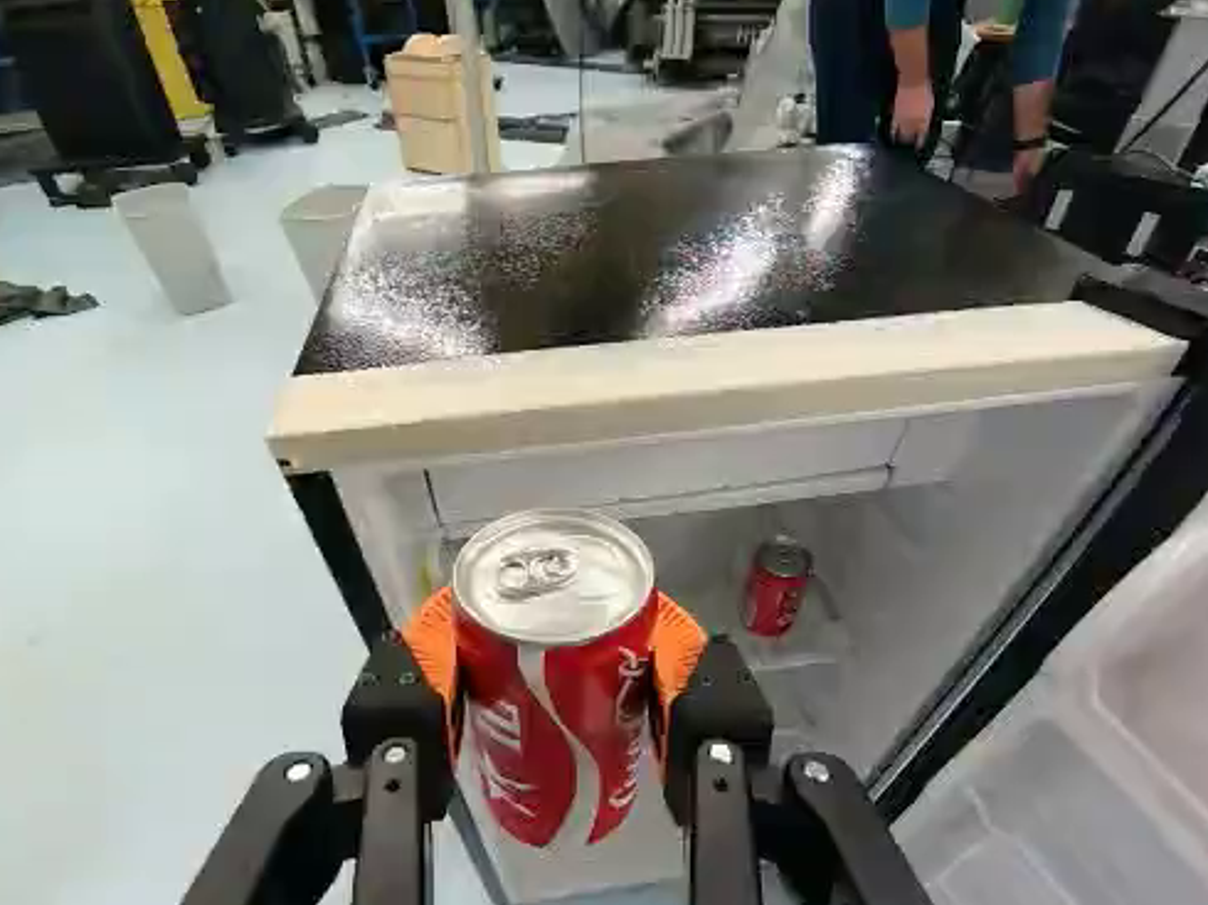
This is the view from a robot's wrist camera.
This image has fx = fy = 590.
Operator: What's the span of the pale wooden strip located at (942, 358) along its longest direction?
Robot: The maximum extent of the pale wooden strip located at (942, 358) is roughly 42.6 cm.
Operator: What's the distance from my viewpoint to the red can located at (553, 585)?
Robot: From the lens, the red can located at (553, 585) is about 17.9 cm away.
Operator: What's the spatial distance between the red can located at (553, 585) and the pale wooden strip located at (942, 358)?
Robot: Measured in 3D, the distance from the red can located at (553, 585) to the pale wooden strip located at (942, 358) is 22.5 cm.
